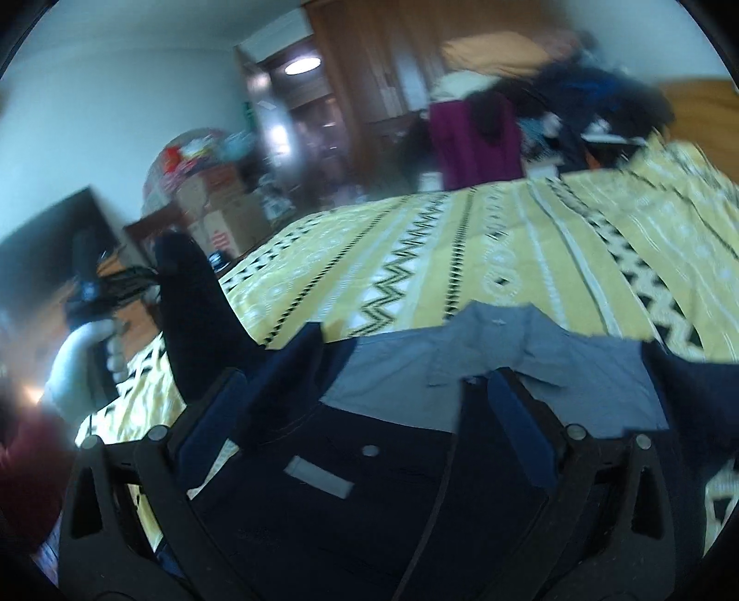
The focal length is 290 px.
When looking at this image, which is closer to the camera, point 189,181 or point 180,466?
point 180,466

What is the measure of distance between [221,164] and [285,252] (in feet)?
3.820

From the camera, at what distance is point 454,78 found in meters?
1.083

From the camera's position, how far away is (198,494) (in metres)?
0.228

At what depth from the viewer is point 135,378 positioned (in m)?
0.479

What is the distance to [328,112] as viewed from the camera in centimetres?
223.3

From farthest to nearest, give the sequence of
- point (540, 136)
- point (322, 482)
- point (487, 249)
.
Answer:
point (540, 136) > point (487, 249) > point (322, 482)

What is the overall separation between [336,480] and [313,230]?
92.7cm

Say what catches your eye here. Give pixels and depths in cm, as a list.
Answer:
- grey shirt (462, 352): 33.4 cm

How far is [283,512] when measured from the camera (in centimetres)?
20.8

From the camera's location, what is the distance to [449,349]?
1.134 feet

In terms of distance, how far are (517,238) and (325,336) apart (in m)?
0.457

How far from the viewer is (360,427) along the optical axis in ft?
0.940

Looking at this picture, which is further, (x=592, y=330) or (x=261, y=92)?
(x=261, y=92)

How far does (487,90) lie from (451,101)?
202mm

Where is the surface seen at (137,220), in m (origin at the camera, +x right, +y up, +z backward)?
(-1.349, 0.433, -1.256)

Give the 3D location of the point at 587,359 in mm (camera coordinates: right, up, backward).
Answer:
(273, -80, -260)

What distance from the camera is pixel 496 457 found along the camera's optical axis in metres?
0.206
